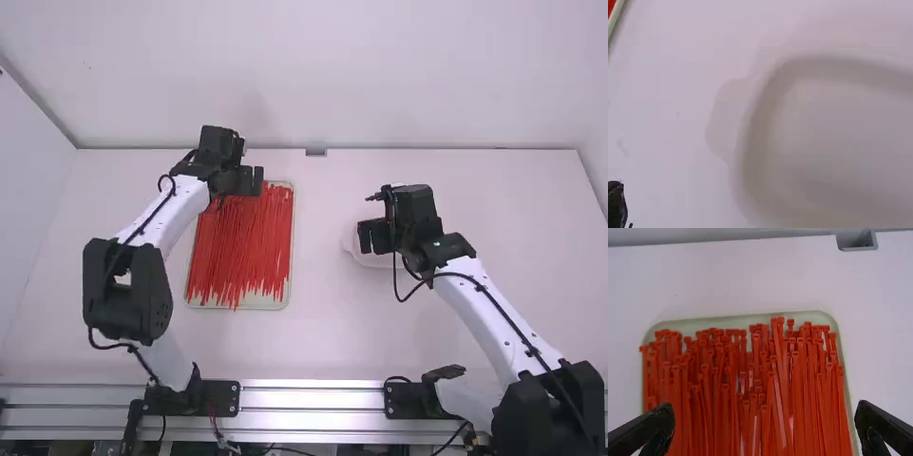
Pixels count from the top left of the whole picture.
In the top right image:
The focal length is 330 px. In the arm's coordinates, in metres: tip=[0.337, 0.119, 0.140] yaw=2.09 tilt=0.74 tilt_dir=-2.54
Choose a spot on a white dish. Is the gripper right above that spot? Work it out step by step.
White dish: pixel (871, 142)
Spot straight below the gripper: (800, 181)
Error right in the picture ≈ 0.059 m
Error up in the picture ≈ 0.031 m
Picture right, in the arm's axes = (cos(yaw), sin(yaw)) = (cos(2.09), sin(2.09)) = (-0.496, 0.868)
Picture up, in the arm's axes = (-sin(yaw), cos(yaw)) = (-0.868, -0.496)
Move = error right · picture right + error up · picture up = 0.059 · (-0.496, 0.868) + 0.031 · (-0.868, -0.496) = (-0.056, 0.036) m
New position = tip + move = (0.337, 0.119) + (-0.056, 0.036) = (0.281, 0.155) m
Length of the move = √((-0.056)² + 0.036²) = 0.067 m
Lined up (within 0.02 m)? 0.067 ≥ 0.02, so no
